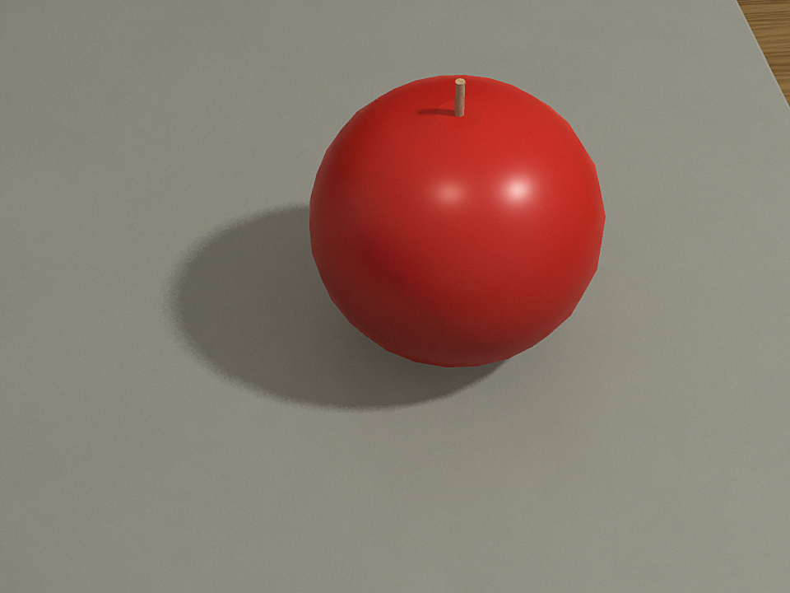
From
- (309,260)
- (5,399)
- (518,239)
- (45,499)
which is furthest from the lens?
(309,260)

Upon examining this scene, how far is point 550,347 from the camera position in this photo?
35.6cm

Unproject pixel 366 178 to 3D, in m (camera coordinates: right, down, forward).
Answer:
(-0.007, -0.030, 0.308)

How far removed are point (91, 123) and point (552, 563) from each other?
0.231 m

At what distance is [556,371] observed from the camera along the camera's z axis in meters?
0.350

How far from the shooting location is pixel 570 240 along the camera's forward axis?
1.016 ft

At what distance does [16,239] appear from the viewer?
1.281 ft

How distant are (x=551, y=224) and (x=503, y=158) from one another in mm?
21

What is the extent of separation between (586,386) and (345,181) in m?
0.093

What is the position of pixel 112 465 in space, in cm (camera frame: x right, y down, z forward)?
(-7.7, 4.6, 32.9)

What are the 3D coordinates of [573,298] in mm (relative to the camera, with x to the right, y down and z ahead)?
(47, 1, 322)

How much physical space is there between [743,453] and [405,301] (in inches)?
4.05

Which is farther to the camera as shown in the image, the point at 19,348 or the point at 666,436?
the point at 19,348

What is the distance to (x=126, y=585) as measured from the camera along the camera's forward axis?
304mm

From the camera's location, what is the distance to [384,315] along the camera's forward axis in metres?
0.314

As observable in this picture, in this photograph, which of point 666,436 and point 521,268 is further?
point 666,436

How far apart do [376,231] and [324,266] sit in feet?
0.084

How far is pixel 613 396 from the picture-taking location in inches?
13.51

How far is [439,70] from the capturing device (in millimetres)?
449

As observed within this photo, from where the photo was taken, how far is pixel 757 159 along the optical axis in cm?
41.2

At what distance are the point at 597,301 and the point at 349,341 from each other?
76 mm

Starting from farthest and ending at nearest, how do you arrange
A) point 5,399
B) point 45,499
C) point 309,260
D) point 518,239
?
1. point 309,260
2. point 5,399
3. point 45,499
4. point 518,239

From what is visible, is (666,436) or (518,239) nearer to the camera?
(518,239)
